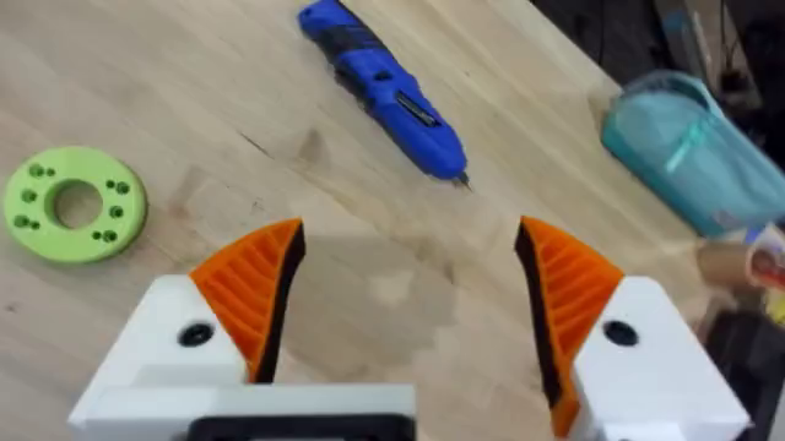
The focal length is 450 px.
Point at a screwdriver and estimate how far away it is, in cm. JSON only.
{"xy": [386, 85], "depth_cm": 40.2}
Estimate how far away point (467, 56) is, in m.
0.480
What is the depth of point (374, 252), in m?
0.434
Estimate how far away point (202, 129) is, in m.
0.393
